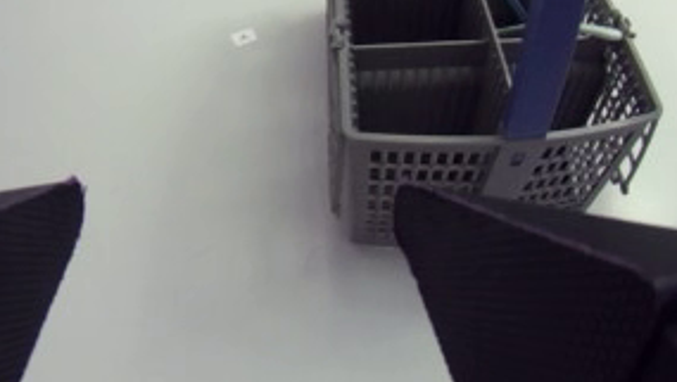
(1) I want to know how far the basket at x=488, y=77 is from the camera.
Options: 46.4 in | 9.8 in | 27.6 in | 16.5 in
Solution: 9.8 in
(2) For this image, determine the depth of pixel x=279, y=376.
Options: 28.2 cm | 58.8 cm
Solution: 28.2 cm
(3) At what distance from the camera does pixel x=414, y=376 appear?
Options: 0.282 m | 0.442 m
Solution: 0.282 m
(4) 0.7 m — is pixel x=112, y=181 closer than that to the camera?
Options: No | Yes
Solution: Yes
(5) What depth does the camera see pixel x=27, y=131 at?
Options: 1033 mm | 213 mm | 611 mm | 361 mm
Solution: 361 mm
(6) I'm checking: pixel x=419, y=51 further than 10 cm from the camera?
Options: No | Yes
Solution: Yes
